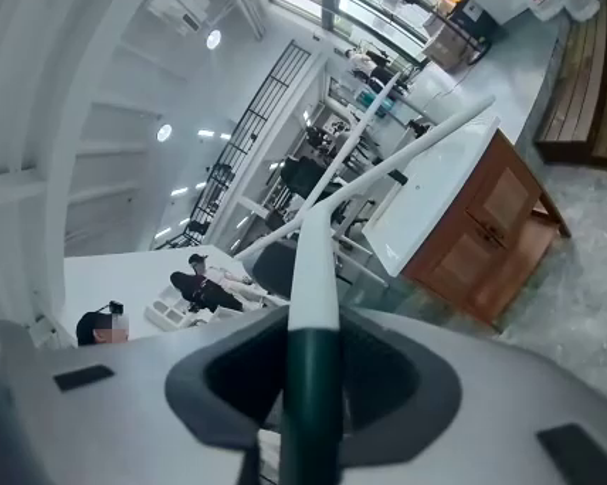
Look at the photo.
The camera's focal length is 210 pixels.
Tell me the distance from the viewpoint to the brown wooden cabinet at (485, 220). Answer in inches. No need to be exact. 22 inches
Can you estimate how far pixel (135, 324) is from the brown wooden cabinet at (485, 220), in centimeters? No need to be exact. 412 centimeters
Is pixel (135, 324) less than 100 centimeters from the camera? no
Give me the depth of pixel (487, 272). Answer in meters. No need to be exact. 0.65 meters
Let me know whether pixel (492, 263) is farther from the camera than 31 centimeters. yes
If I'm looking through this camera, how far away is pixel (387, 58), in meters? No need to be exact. 3.41 meters
